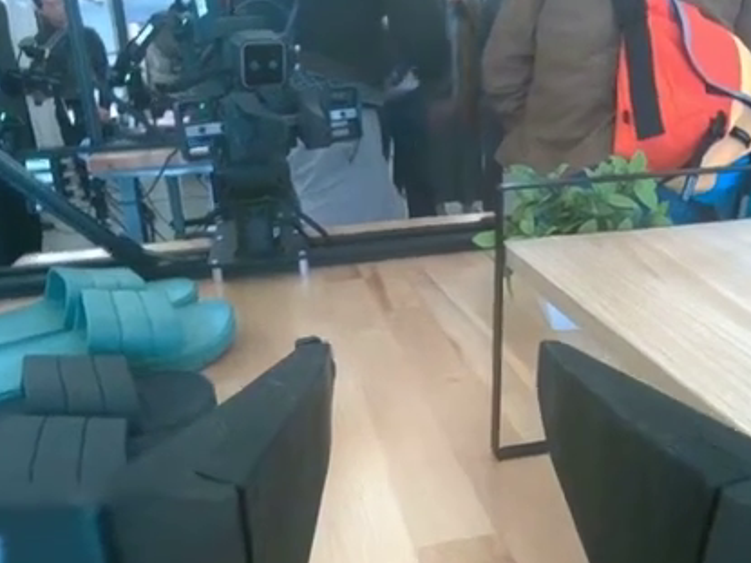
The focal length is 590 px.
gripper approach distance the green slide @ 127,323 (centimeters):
34.9
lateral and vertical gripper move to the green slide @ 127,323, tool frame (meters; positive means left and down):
0.224, 0.149
